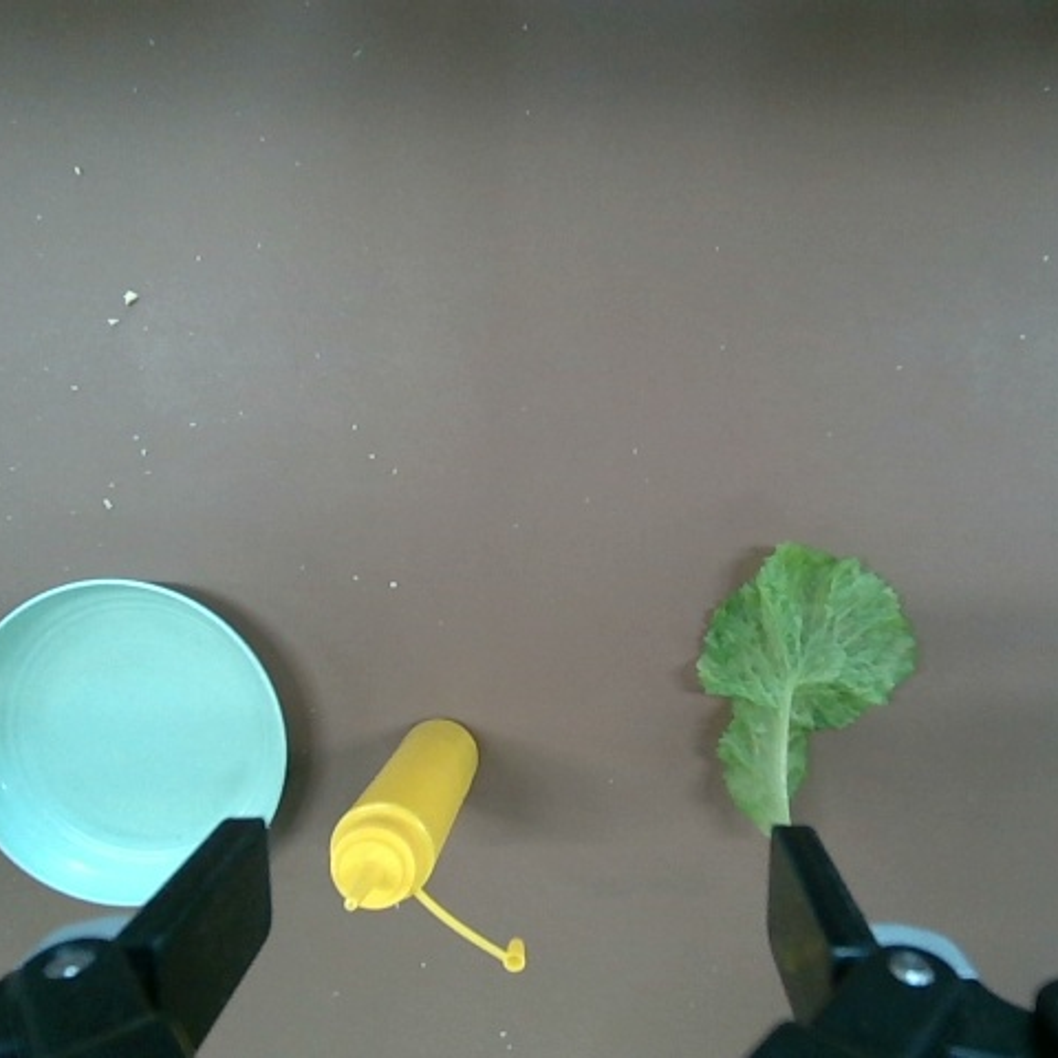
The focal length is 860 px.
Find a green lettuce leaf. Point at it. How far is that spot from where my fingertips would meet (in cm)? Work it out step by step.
Where the fingertips would meet: at (527, 843), depth ≈ 16.4 cm
Green lettuce leaf: at (810, 649), depth ≈ 49.1 cm
Ahead = object depth - fingertip depth = 49.1 - 16.4 = 32.7 cm
Right of the fingertips ≈ 14.1 cm
Down from the fingertips ≈ 0.7 cm
Straight-line distance = √(ahead² + right² + down²) = √(32.7² + 14.1² + 0.7²) = 35.6 cm
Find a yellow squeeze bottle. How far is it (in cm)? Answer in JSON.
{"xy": [389, 838], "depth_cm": 37.3}
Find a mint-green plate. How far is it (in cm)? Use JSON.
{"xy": [120, 721], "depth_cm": 51.8}
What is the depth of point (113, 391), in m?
0.50
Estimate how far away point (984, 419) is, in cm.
49.5
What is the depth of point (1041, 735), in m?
0.51
